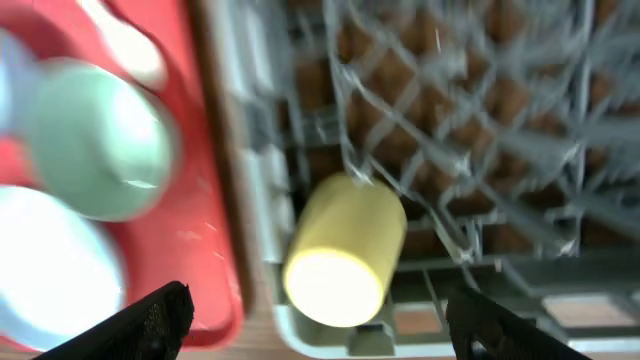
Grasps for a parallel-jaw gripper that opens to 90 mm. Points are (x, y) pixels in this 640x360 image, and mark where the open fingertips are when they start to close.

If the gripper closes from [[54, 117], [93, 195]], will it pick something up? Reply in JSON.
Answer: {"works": false, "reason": "finger_hits_object"}

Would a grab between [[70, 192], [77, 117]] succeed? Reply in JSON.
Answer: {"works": false, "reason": "finger_hits_object"}

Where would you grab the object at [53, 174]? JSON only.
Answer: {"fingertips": [[70, 54], [106, 120]]}

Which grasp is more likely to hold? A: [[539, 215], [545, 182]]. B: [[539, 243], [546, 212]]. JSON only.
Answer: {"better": "B", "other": "finger_hits_object"}

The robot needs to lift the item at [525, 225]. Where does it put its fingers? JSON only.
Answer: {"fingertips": [[508, 251], [572, 204]]}

